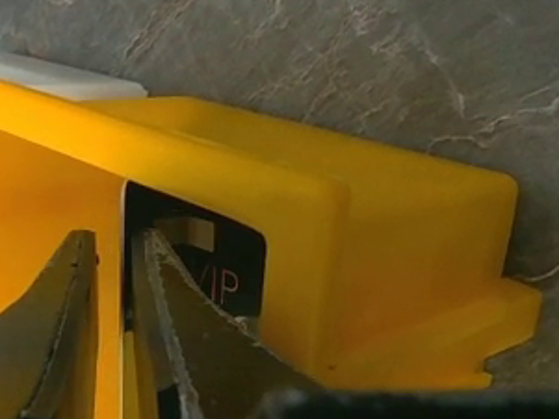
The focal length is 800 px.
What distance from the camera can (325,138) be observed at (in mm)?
199

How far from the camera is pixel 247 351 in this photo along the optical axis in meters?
0.090

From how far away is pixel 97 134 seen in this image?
0.146 meters

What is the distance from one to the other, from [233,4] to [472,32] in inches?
2.84

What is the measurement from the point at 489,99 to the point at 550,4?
0.074 ft

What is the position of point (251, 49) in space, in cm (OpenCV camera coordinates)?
(-0.8, -4.5, 22.2)

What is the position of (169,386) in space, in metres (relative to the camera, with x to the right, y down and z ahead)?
(-0.011, 0.017, 0.078)

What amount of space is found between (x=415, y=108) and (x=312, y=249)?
0.267 ft

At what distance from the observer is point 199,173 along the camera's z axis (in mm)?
132

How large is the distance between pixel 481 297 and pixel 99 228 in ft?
0.335

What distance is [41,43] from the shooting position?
0.291 meters

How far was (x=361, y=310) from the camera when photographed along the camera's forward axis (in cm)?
14.0

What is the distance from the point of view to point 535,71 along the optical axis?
174 millimetres

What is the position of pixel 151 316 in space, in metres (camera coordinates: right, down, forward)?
(-0.016, 0.013, 0.100)

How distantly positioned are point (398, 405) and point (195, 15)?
21.2cm

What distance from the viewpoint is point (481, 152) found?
0.184m

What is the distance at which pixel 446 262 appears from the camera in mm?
161
